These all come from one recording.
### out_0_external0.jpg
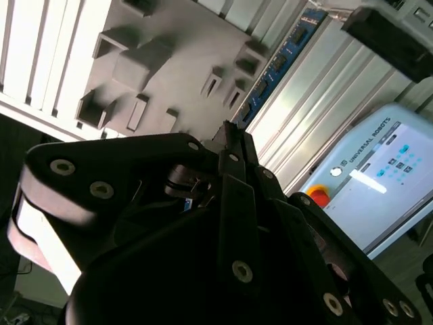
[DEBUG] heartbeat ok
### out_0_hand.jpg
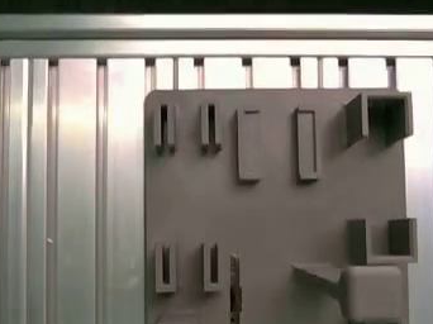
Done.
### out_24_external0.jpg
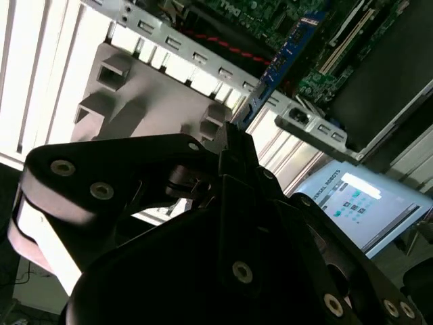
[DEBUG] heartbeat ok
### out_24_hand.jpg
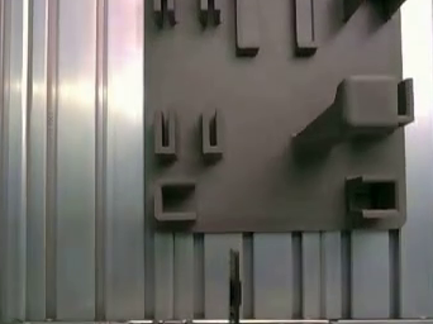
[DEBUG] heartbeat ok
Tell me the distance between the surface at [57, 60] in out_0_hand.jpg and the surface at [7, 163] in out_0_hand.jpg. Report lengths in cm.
9.4 centimeters

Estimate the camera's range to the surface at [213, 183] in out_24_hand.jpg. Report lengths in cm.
39.9 centimeters

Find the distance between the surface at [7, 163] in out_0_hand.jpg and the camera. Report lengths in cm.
40.0 centimeters

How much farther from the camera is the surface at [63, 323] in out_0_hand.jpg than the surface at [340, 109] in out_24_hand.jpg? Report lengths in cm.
10.9 centimeters

